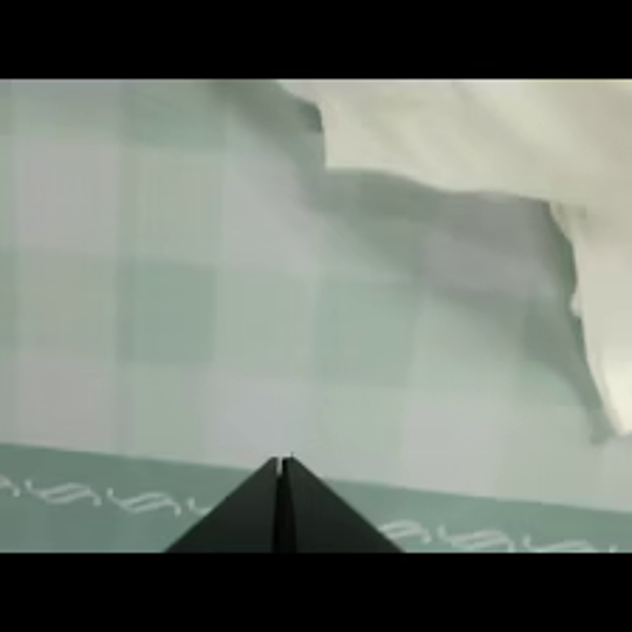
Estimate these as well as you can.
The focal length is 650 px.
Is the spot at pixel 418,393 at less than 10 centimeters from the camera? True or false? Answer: false
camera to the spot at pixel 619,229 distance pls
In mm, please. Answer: approx. 244 millimeters
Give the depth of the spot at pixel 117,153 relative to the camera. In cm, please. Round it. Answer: approx. 25 centimeters
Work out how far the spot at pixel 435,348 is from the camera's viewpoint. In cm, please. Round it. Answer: approx. 26 centimeters
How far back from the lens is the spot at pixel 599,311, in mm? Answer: approx. 253 millimeters
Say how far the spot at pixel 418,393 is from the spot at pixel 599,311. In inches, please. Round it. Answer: approx. 3 inches
